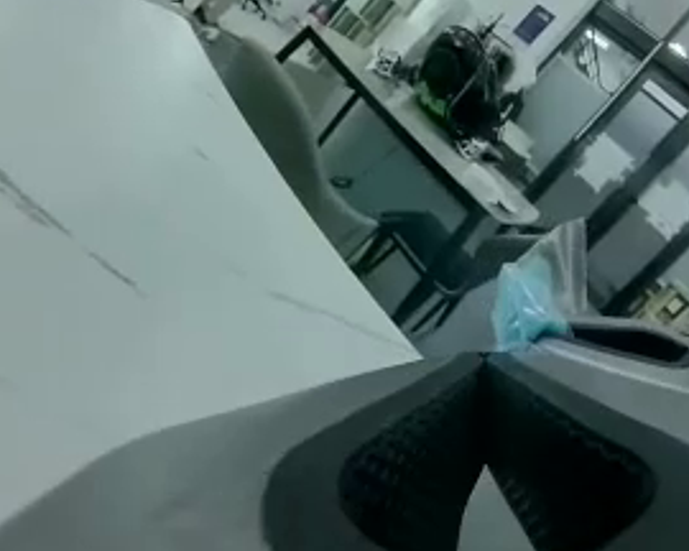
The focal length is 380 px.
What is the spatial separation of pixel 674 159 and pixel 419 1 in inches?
135.67

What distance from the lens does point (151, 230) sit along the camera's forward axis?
0.291m

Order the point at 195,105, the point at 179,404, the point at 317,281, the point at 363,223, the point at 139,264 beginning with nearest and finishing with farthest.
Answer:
1. the point at 179,404
2. the point at 139,264
3. the point at 317,281
4. the point at 195,105
5. the point at 363,223

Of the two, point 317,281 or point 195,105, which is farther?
point 195,105

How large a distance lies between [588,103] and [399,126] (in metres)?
3.501

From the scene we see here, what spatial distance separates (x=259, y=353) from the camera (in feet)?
0.919

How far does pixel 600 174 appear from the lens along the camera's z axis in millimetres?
3349

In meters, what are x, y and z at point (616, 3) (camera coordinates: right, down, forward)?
(2.857, -2.940, 2.800)

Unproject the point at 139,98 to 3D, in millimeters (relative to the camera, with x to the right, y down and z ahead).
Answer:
(-221, -166, 375)

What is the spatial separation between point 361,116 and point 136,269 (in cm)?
205.2

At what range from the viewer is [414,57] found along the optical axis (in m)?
3.788

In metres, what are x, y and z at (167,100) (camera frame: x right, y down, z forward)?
(-0.204, -0.177, 0.404)

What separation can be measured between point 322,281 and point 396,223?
40.25 inches

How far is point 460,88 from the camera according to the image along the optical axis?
3.924 feet

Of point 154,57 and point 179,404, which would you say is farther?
point 154,57

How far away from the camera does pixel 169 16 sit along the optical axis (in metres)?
0.542

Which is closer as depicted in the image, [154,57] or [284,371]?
[284,371]

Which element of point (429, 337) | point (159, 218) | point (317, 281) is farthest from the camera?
point (429, 337)

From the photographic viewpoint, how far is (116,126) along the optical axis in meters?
0.330

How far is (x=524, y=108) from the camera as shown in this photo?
12.228 feet

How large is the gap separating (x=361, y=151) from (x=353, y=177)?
154 mm

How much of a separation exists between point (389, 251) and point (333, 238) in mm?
1013

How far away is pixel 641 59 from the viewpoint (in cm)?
279.1
